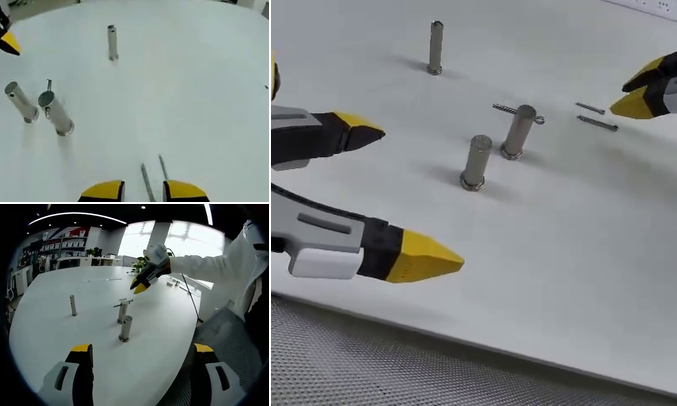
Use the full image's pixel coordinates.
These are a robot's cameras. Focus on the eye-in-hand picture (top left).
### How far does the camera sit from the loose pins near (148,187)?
6.3 in

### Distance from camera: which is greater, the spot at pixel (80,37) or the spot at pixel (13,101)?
The spot at pixel (80,37)

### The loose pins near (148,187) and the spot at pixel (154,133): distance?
2.6 in

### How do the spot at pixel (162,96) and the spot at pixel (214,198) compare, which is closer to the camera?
The spot at pixel (214,198)

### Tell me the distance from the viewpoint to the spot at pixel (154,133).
7.8 in

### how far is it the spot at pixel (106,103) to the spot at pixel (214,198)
7.3 in

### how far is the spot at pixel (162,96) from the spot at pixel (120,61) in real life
3.9 in

